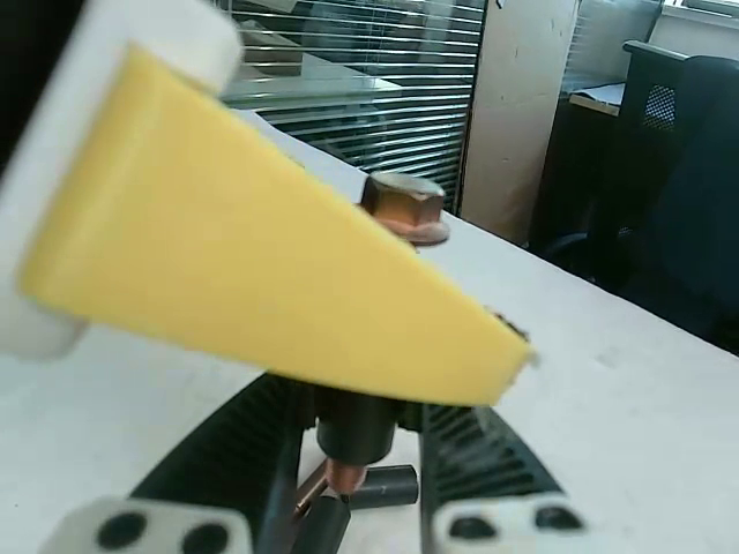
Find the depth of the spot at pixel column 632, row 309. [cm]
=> 44.8 centimeters
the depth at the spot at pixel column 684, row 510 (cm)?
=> 27.3 centimeters
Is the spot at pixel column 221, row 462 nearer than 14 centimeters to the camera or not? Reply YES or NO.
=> YES
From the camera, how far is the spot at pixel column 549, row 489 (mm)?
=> 84 millimeters
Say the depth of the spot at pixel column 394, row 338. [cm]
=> 7.6 centimeters
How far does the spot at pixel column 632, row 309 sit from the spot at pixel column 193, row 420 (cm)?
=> 36.2 centimeters
